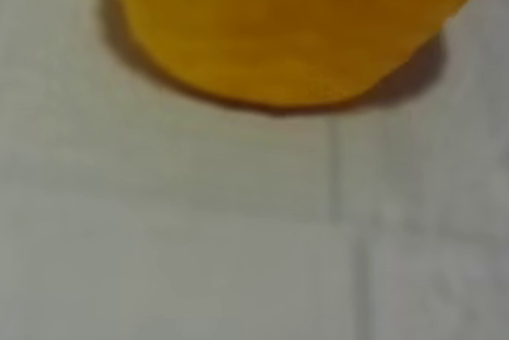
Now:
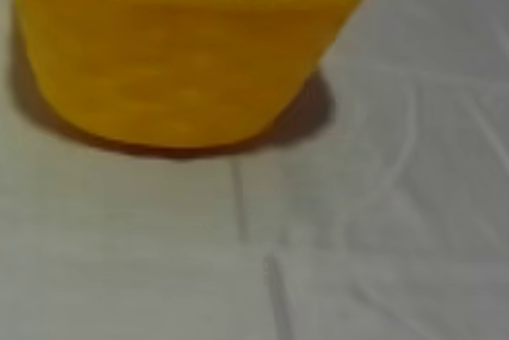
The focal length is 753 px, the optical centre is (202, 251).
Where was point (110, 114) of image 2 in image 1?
[206, 71]
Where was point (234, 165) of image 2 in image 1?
[333, 125]
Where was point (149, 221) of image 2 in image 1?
[237, 189]
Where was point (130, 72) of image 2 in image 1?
[229, 38]
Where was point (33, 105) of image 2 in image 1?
[124, 44]
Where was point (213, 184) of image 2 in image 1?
[307, 148]
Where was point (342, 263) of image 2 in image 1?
[428, 251]
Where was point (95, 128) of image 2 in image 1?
[189, 80]
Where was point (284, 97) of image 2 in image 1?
[392, 66]
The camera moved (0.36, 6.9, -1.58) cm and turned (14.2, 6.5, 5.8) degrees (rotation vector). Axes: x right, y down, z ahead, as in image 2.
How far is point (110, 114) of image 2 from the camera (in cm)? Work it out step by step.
In image 1: (206, 71)
Lens distortion: small
Corrected for the turn = (206, 71) rotated by (-14.2, -6.5, -5.8) degrees = (112, 265)
Disparity in y = 265 - 114 = 151 px
Pixels from centre = 265 - 251 = 14 px
Depth = (focal length * move down - pixels from centre * move ahead) / disparity = (753 * 6.9 - 14 * (-1.58)) / 151 = (5195.7 - (-22.12)) / 151 = 5217.82 / 151 = 34.6 cm
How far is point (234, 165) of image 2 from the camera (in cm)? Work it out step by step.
In image 1: (333, 125)
Lens distortion: small
Corrected for the turn = (333, 125) rotated by (-14.2, -6.5, -5.8) degrees = (241, 305)
Disparity in y = 305 - 165 = 140 px
Pixels from centre = 305 - 251 = 54 px
Depth = (focal length * move down - pixels from centre * move ahead) / disparity = (753 * 6.9 - 54 * (-1.58)) / 140 = (5195.7 - (-85.32)) / 140 = 5281.02 / 140 = 37.7 cm
